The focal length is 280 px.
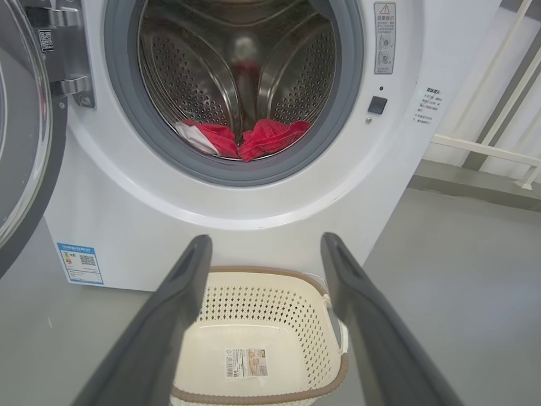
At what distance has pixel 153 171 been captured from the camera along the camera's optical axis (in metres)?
0.415

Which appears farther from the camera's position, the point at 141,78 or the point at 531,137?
the point at 531,137

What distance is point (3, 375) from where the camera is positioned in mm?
403

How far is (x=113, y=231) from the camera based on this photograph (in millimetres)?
457

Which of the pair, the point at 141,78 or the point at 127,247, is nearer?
the point at 141,78

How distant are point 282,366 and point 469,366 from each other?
407mm

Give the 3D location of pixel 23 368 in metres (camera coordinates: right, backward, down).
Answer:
(-0.394, -0.417, 0.265)

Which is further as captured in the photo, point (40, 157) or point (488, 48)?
point (488, 48)

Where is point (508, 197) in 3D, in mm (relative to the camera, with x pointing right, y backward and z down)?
(1101, -1269, -27)

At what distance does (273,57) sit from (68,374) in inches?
26.74

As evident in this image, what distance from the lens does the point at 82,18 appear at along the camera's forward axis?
29.5 centimetres

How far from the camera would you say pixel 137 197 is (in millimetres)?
419

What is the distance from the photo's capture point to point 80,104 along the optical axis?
0.347 metres

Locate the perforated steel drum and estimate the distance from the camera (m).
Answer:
[243,62], 0.565 m

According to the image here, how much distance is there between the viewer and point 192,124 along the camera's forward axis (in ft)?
1.512

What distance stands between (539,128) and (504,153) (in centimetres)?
16.7

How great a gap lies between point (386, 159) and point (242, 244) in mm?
270

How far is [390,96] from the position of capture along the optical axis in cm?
36.7
